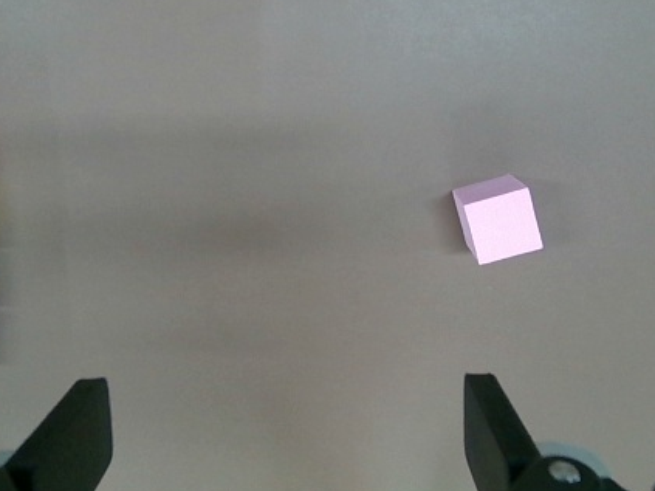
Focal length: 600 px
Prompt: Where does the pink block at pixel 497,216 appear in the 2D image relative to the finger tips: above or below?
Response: Above

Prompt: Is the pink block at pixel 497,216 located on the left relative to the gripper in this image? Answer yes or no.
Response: No

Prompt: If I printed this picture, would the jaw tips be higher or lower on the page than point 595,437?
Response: Higher

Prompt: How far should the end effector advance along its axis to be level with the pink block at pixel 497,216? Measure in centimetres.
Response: 37.8 cm

